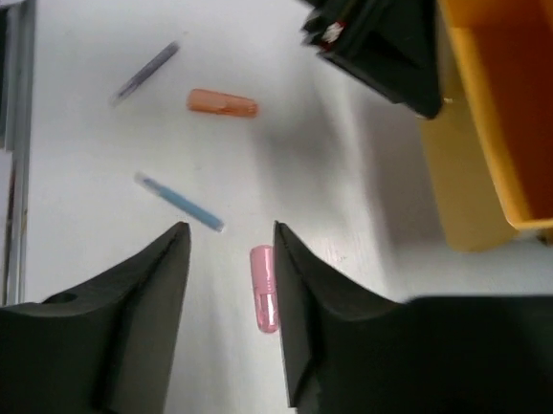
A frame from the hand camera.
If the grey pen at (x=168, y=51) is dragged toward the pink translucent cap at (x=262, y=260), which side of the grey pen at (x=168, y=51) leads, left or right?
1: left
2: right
2
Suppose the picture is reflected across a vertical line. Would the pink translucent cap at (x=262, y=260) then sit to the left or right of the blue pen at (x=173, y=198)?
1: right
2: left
2
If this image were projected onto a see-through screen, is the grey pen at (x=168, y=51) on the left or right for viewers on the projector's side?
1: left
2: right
1
